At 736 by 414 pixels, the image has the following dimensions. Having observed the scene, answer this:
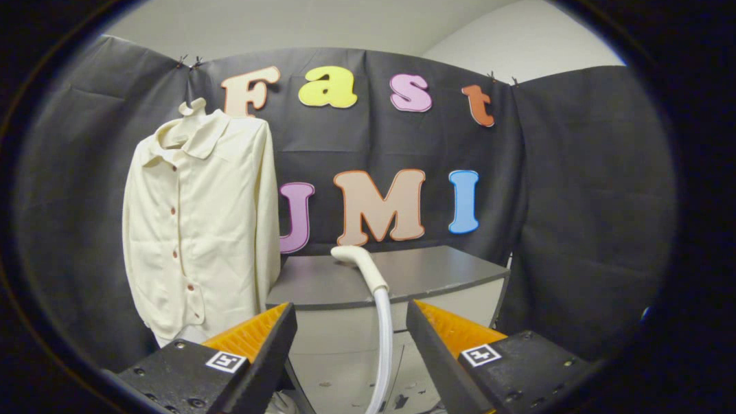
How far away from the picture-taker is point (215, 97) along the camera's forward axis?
65.5 centimetres

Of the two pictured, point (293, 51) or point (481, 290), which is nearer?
point (481, 290)

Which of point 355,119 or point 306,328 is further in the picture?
point 355,119

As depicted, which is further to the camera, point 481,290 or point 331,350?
point 481,290

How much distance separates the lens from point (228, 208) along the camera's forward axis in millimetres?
346

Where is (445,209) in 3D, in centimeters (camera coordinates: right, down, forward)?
(30.4, 1.2, 83.4)

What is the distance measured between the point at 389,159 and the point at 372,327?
2.073 ft

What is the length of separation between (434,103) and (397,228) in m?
0.619

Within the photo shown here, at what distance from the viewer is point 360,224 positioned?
0.781 m

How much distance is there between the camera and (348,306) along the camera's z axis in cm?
33.6

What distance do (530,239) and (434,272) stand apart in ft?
2.427

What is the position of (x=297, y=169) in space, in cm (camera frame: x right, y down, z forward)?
(-24.5, -15.3, 73.9)

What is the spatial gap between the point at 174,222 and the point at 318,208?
1.630 ft

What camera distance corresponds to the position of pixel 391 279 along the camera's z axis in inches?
17.57

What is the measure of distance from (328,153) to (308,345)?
0.671m

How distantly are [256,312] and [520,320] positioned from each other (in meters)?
1.290

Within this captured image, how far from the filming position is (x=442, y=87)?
0.810 meters

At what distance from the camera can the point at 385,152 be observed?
783mm

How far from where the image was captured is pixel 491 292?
402mm

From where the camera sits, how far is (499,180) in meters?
0.859

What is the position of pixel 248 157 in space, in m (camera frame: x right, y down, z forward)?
(-0.225, -0.110, 0.368)
